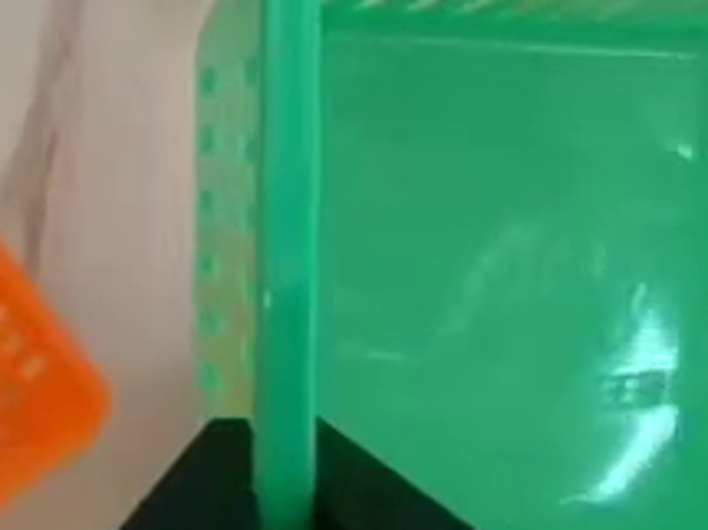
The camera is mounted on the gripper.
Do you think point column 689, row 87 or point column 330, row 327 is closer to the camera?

point column 330, row 327

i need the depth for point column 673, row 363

183 mm

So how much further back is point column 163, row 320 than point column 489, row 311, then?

124 mm

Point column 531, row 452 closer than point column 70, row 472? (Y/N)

Y

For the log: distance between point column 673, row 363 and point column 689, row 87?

44 mm

